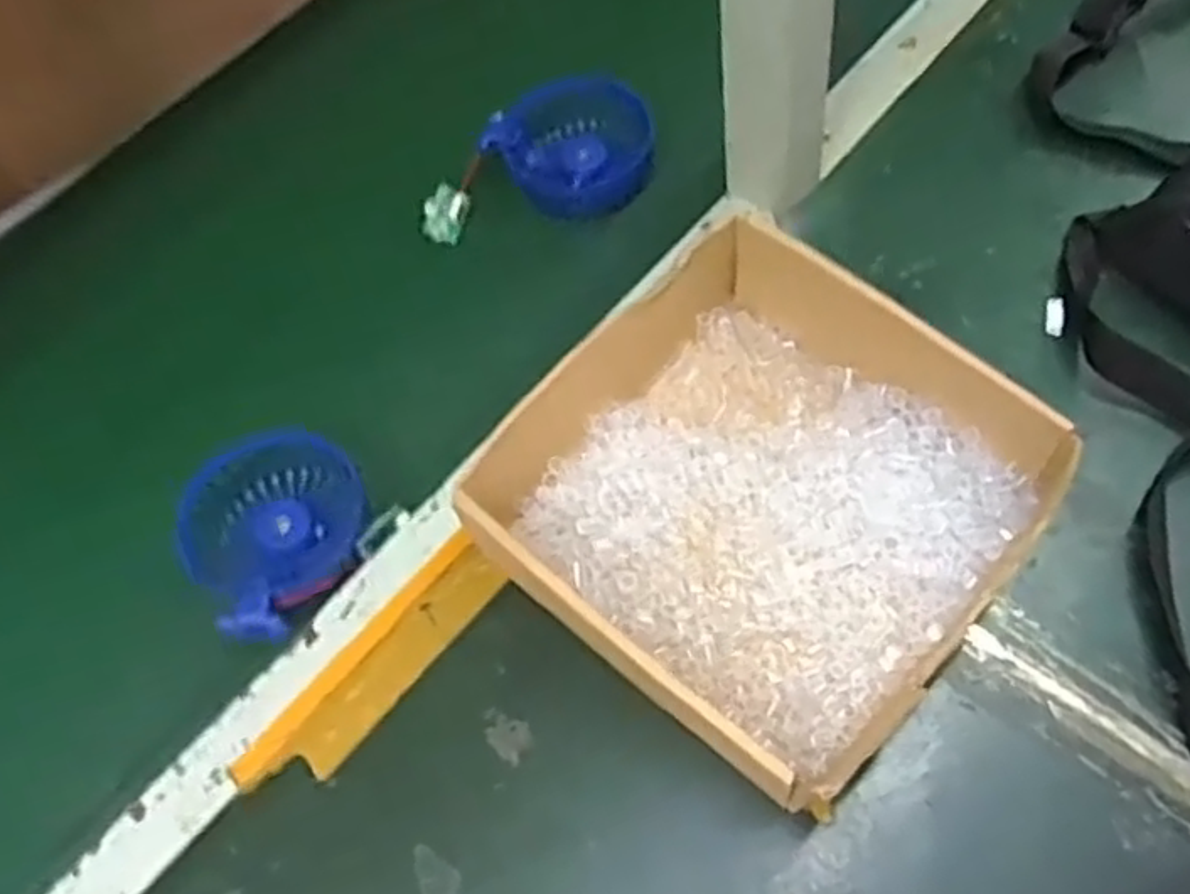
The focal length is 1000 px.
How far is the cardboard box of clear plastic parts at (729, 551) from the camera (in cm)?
47.3
